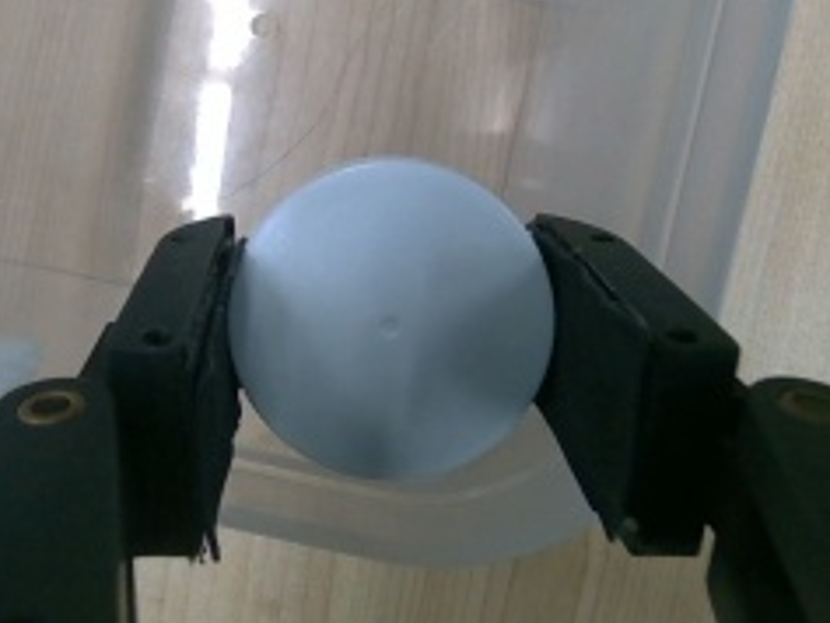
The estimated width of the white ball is four centimetres.
